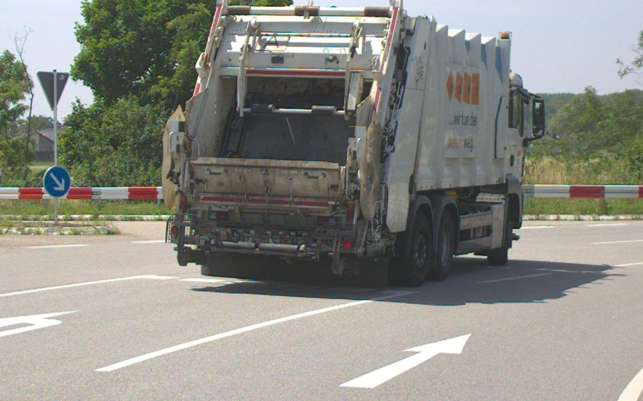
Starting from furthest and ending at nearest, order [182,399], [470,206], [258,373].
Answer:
[470,206], [258,373], [182,399]

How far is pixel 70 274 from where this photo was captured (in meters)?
24.1

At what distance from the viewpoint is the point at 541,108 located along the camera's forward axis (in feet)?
101

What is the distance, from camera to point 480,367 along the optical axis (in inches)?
590

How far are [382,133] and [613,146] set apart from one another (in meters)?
44.0

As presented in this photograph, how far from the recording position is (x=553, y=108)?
3050cm

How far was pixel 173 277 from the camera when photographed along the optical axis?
24.6m

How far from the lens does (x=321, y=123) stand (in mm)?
23707

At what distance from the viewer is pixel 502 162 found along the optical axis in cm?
2793

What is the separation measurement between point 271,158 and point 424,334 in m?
6.18

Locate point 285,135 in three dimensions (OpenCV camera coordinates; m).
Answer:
(-0.45, -0.80, 23.76)

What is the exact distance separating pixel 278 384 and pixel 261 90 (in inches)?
430

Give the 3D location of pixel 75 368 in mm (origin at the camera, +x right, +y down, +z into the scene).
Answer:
(-1831, 1246, 14140)

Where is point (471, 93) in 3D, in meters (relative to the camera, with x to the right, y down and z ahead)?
(2.02, -1.43, 25.64)

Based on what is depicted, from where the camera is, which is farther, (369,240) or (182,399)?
(369,240)

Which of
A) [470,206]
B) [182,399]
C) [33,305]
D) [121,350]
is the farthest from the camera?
[470,206]

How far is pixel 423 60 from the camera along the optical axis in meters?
23.5

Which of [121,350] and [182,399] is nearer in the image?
[182,399]

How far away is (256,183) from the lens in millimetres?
22501

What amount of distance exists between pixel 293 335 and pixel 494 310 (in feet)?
14.3

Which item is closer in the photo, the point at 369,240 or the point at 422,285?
the point at 369,240

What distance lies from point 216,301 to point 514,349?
5.05 m

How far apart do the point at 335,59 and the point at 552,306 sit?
3.93 meters
